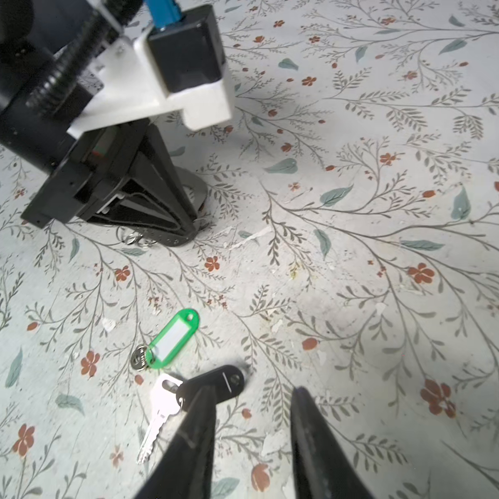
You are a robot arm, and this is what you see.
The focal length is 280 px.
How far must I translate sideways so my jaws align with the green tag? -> Left 5.5 cm.
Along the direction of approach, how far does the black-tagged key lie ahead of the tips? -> 7.1 cm.
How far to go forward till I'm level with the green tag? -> 10.8 cm.
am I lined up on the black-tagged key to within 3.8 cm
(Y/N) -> N.
